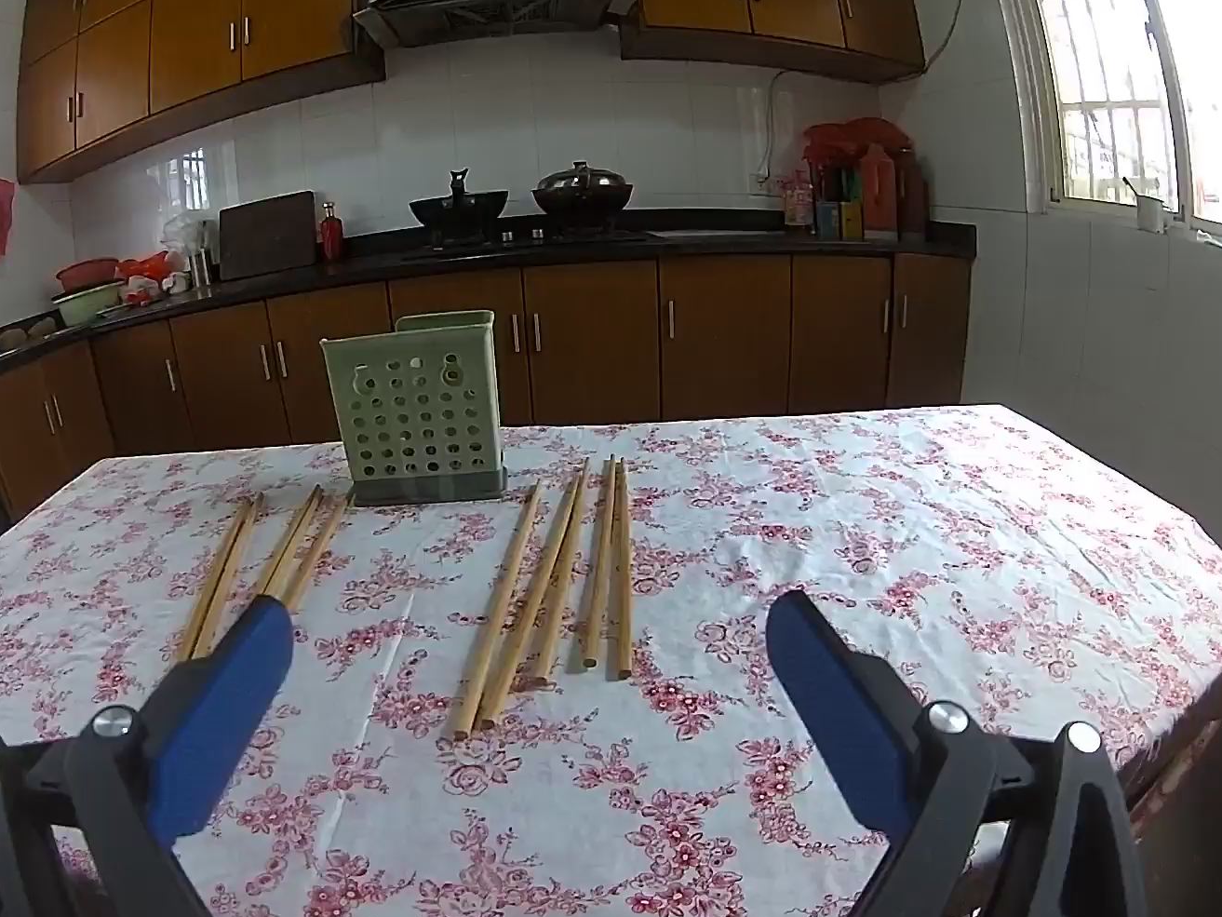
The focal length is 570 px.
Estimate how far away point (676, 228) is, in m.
1.94
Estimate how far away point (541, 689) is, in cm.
25.8
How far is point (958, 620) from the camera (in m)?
0.25
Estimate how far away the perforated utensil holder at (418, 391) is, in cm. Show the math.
Actual size ≈ 12.4 cm
Edges: (337, 415), (497, 403)
Size in the image = √((497 − 337)² + (415 − 403)²) = 160 px
Depth = focal length × actual size ÷ size in the image = 570 × 12.4 ÷ 160 = 44.2 cm
